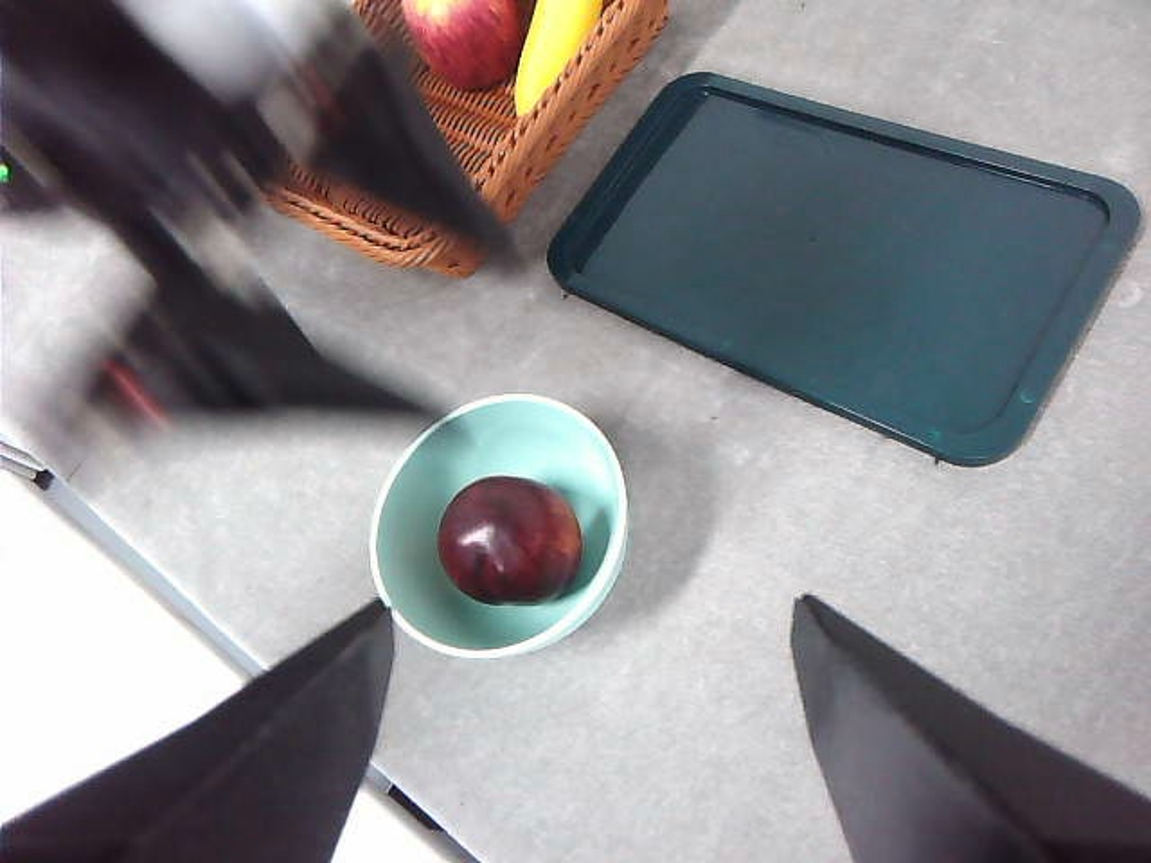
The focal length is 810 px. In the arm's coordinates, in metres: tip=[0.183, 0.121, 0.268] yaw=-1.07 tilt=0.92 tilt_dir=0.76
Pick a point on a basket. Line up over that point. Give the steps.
Basket: at (529, 159)
Going straight down, the gripper lands at: (783, 787)
Offset right in the image ~ -0.102 m
Offset up in the image ~ 0.328 m
Image right, in the arm's axes = (cos(yaw), sin(yaw)) = (cos(-1.07), sin(-1.07)) = (0.480, -0.877)
Image up, in the arm's axes = (-sin(yaw), cos(yaw)) = (0.877, 0.480)
Move = offset right * image right + offset up * image up = -0.102 * (0.480, -0.877) + 0.328 * (0.877, 0.480) = (0.239, 0.247) m
Target = tip + move = (0.183, 0.121) + (0.239, 0.247) = (0.422, 0.368) m
Distance to move = sqrt(0.239**2 + 0.247**2) = 0.344 m
Lined up already (within 0.02 m)? 0.344 >= 0.02, so no
